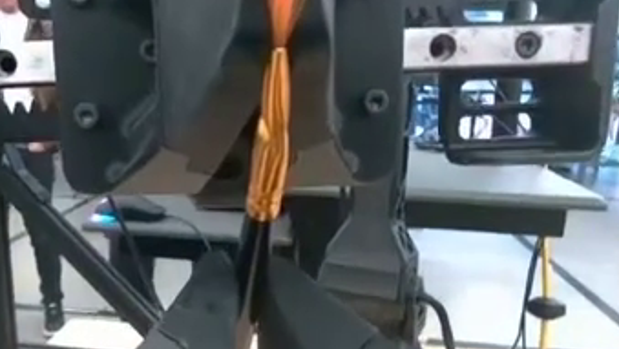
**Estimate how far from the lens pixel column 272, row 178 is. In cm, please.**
about 9.0 cm

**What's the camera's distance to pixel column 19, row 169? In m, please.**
about 0.490 m

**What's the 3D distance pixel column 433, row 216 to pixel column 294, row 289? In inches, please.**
about 33.0 in

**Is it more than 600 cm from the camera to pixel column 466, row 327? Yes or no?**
no

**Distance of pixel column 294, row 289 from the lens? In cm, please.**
about 8.9 cm

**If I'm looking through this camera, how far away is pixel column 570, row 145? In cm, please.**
about 16.0 cm

